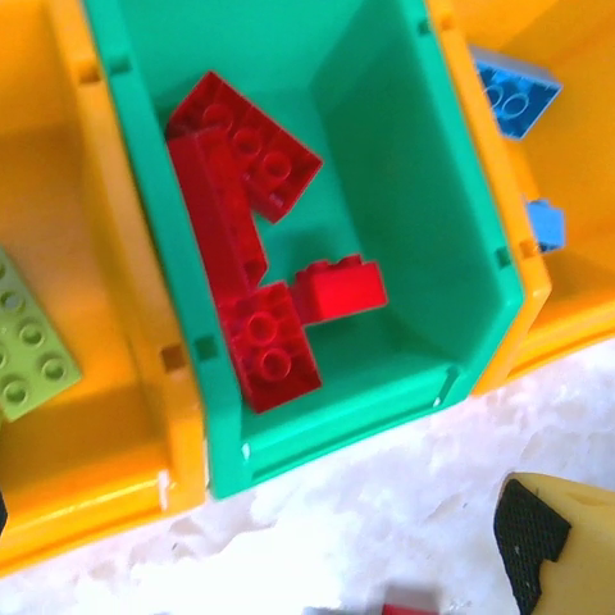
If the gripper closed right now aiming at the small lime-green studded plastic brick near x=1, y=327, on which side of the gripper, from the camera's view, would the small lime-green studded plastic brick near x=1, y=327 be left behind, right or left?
Left.
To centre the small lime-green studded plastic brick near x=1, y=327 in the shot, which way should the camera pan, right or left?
Left.
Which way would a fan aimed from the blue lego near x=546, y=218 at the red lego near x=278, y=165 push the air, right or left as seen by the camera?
Left.
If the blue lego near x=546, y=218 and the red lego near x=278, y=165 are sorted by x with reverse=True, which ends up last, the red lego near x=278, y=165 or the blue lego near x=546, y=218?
The red lego.
